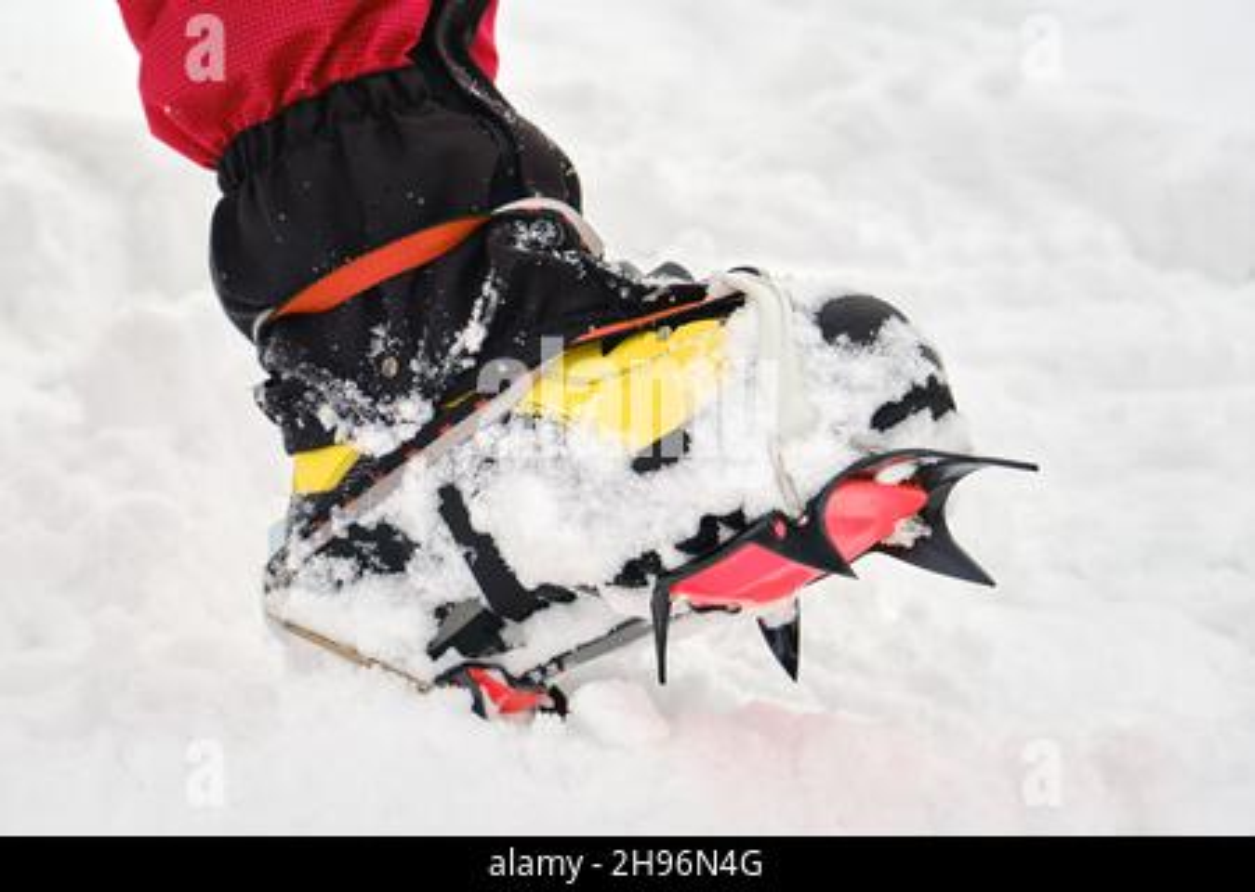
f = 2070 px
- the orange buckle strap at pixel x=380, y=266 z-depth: 93.1cm
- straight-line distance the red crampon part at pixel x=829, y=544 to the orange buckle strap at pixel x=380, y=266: 24.3cm
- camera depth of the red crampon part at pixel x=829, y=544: 84.8cm
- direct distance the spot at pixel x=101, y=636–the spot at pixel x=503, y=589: 21.0cm
